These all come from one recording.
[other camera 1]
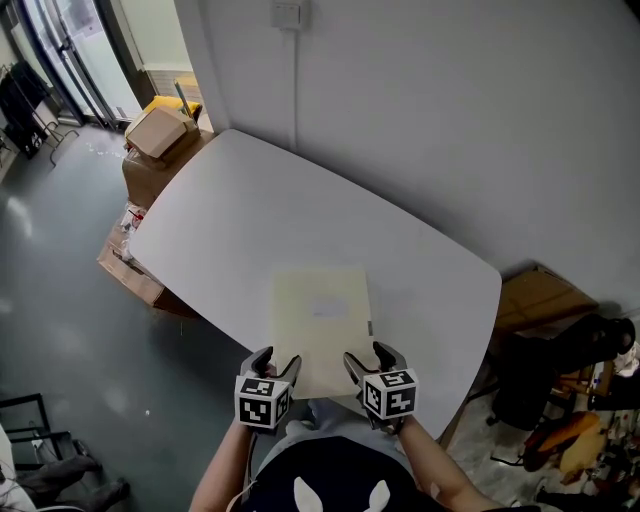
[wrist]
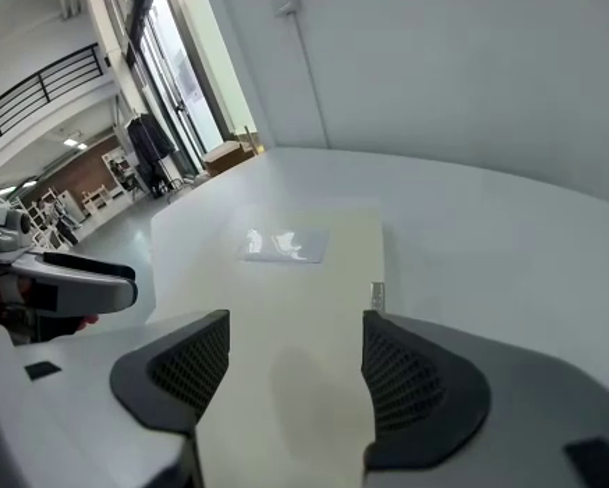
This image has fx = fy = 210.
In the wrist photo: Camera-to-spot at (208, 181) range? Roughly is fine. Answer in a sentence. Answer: The photo places the spot at (208, 181) at a depth of 76cm.
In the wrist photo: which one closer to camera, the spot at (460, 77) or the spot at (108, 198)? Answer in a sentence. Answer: Between the spot at (108, 198) and the spot at (460, 77), the nearer to the camera turns out to be the spot at (460, 77).
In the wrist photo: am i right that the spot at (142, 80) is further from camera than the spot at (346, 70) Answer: Yes.
